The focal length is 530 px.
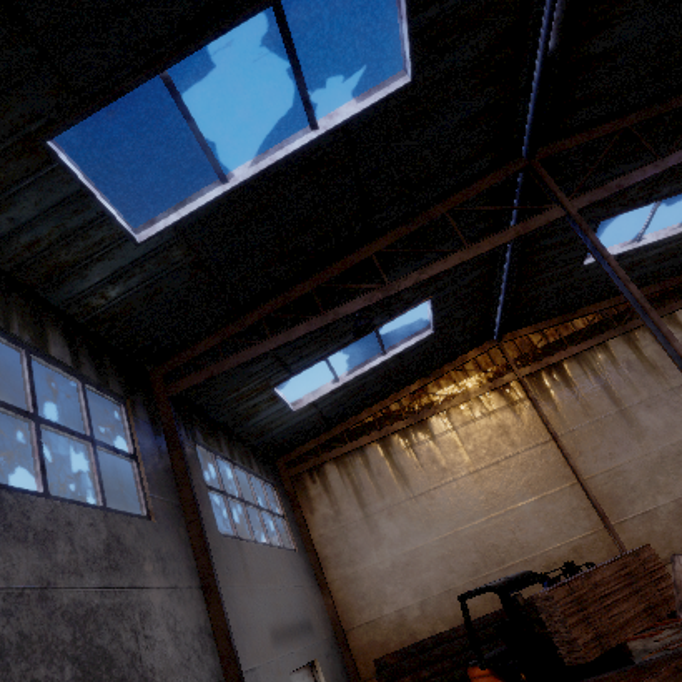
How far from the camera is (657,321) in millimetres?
8379

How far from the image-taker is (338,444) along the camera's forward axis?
16.8 meters

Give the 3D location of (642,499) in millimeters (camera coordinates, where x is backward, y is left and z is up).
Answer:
(-14790, -8105, -4348)

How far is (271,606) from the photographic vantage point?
35.0 feet

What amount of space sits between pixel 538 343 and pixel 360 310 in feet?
31.0

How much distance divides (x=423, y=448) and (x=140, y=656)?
11.7m

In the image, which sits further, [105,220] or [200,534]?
[200,534]

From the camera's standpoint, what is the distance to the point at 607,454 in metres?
15.4

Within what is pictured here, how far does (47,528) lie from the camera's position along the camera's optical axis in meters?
5.25

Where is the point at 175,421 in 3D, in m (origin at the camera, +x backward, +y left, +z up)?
(-9.35, 3.01, -1.47)

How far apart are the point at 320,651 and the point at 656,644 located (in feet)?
24.5

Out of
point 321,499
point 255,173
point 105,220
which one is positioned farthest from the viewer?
point 321,499

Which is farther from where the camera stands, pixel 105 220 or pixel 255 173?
pixel 255 173

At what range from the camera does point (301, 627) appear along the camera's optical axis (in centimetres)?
1193

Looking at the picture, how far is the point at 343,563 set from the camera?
1545 cm

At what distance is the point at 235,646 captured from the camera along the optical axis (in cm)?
765

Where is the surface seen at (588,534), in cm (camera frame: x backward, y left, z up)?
(-1465, -664, -530)

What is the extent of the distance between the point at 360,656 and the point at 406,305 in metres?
9.76

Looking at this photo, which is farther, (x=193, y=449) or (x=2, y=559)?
(x=193, y=449)

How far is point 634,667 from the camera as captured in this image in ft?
17.0

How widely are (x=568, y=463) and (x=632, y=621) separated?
7.94 metres

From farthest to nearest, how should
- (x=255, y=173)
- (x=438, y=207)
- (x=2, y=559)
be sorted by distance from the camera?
(x=438, y=207), (x=255, y=173), (x=2, y=559)

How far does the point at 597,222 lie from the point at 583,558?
870 cm
